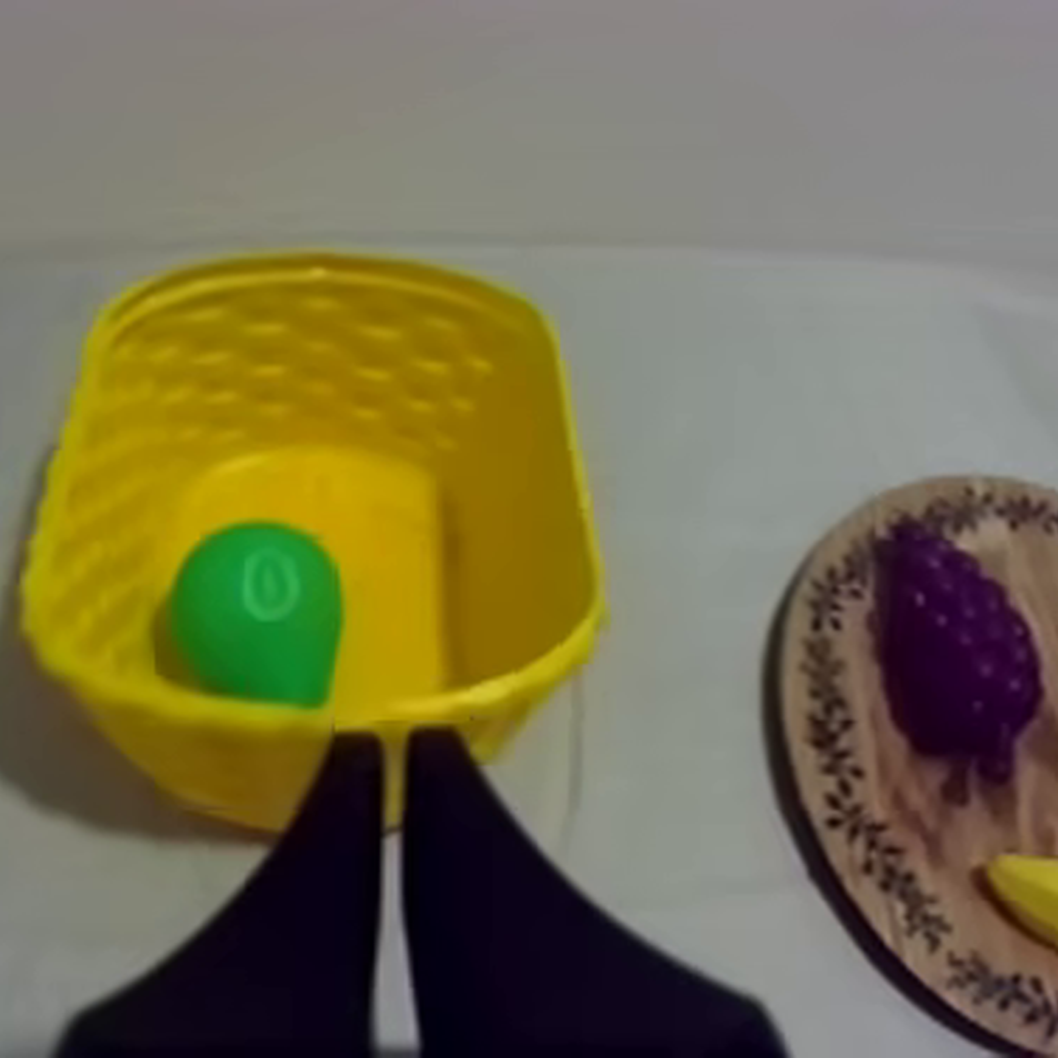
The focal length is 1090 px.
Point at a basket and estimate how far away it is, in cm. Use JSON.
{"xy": [324, 386], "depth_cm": 50.9}
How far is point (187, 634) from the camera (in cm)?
40.9
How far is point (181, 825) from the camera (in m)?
0.41
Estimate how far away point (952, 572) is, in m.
0.45
